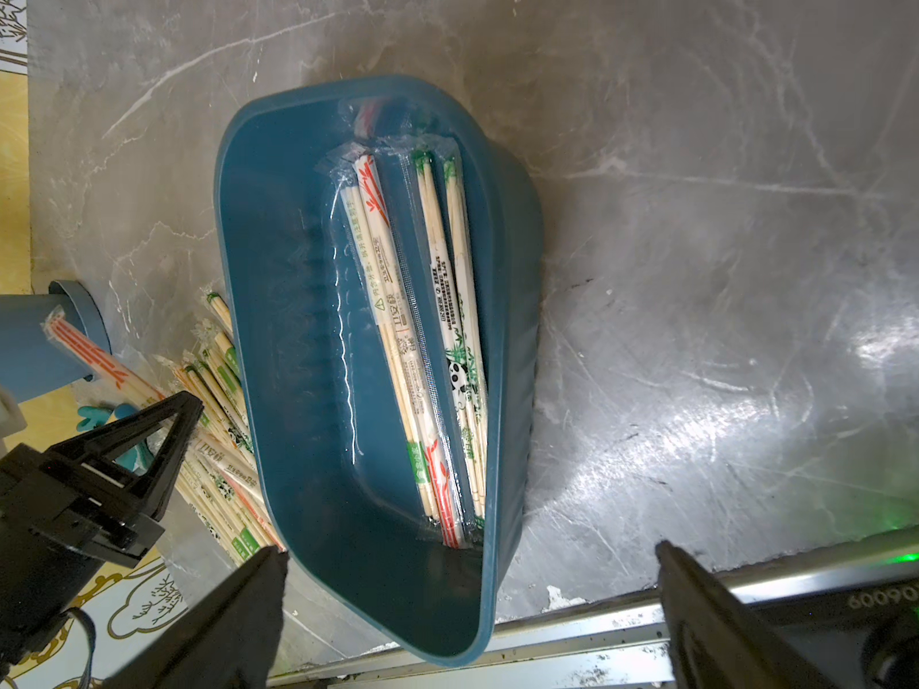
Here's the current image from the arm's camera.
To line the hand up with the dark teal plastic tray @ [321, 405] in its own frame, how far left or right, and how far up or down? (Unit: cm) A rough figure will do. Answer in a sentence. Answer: It's 9 cm to the left and 6 cm down in the gripper's frame.
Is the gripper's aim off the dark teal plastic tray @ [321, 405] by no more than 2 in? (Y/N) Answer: N
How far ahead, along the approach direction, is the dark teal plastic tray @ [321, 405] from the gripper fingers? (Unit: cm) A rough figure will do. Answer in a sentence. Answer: The gripper's remaining advance to be level with the dark teal plastic tray @ [321, 405] is 15 cm.
